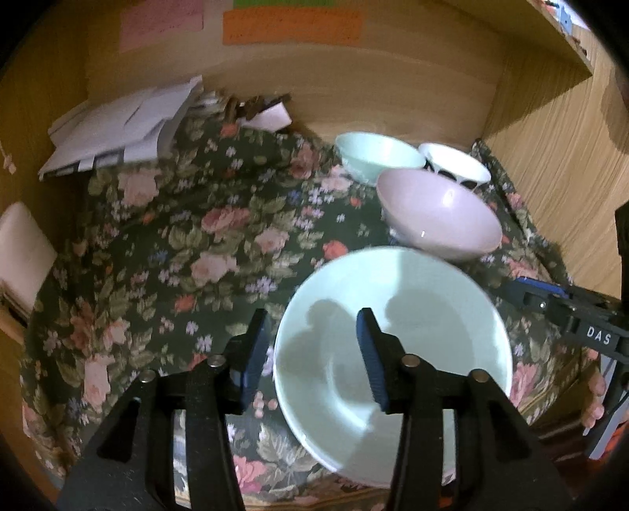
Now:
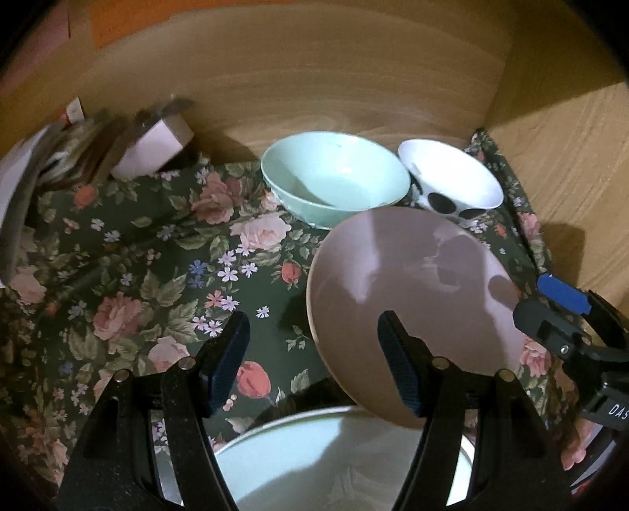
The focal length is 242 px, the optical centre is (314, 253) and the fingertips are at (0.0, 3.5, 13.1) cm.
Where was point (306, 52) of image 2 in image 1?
[363, 79]
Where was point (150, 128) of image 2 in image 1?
[272, 106]
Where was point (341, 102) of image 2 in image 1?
[382, 114]
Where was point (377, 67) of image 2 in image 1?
[407, 92]
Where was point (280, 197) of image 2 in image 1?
[348, 162]
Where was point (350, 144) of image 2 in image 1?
[387, 142]
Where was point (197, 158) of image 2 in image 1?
[293, 134]
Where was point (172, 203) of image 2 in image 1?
[281, 153]
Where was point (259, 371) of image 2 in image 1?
[340, 245]
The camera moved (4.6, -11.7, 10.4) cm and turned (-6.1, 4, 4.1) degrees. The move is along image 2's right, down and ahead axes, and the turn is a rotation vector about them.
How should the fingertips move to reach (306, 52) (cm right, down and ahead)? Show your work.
Same point in image 1: (363, 79)
Lens distortion: too large to triangulate
Depth ≈ 18.0 cm
Right of the camera ≈ -0.7 cm
Down from the camera ≈ -20.2 cm
From the fingertips = (right, down, depth) - fingertips = (-0.7, -20.2, 18.0) - (0.0, 3.5, 13.1) = (-0.7, -23.7, 4.9) cm
Between the fingers? no
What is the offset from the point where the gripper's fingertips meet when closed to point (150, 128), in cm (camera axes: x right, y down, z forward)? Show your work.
Same point in image 1: (272, 106)
Lens distortion: too large to triangulate
Depth ≈ 14.5 cm
Right of the camera ≈ -13.5 cm
Down from the camera ≈ -10.3 cm
From the fingertips = (right, down, depth) - fingertips = (-13.5, -10.3, 14.5) - (0.0, 3.5, 13.1) = (-13.5, -13.8, 1.4) cm
Between the fingers? no
